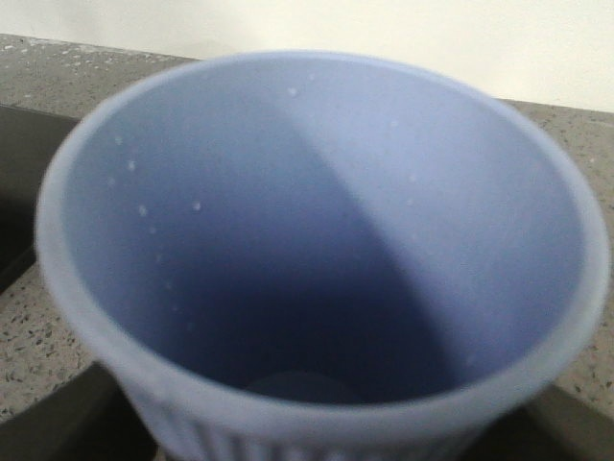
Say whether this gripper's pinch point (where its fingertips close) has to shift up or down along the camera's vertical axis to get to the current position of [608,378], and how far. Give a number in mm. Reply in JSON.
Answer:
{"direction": "down", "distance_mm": 23}

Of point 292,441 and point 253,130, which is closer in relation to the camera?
point 292,441

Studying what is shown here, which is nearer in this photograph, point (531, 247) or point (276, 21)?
point (531, 247)

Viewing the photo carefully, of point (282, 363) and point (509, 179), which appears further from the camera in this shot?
point (282, 363)

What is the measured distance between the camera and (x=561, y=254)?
7.4 cm

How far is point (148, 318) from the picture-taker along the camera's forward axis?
0.108m

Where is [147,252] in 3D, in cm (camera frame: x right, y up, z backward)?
(-3.5, -0.7, -10.7)

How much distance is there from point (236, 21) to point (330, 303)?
10.00 inches

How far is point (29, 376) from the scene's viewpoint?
17.4 cm

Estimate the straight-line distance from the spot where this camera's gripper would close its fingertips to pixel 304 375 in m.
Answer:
0.052

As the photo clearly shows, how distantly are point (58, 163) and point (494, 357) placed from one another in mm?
87

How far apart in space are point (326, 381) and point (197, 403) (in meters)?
0.116

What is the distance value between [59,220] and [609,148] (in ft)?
0.910

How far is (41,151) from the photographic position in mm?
270

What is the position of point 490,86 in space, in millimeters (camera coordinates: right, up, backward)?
(117, 83, -298)

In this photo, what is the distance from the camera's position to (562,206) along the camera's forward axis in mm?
74

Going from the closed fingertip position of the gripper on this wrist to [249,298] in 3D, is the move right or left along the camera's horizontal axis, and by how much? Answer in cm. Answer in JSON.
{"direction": "left", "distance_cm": 1.9}

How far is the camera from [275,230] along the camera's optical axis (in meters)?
0.132

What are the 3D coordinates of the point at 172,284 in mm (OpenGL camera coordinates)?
(-33, -16, -118)

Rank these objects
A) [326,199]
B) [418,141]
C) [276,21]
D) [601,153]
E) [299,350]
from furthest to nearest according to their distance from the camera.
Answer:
[276,21] → [601,153] → [299,350] → [326,199] → [418,141]

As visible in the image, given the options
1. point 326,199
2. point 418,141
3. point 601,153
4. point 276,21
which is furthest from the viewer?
point 276,21

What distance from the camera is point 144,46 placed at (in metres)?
0.377

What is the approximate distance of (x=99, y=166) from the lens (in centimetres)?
8.9

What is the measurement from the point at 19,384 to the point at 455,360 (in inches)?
6.05

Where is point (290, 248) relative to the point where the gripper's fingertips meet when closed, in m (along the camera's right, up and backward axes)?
(-0.007, 0.024, -0.020)

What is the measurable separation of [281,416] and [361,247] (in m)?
0.081

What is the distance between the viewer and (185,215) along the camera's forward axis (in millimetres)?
116
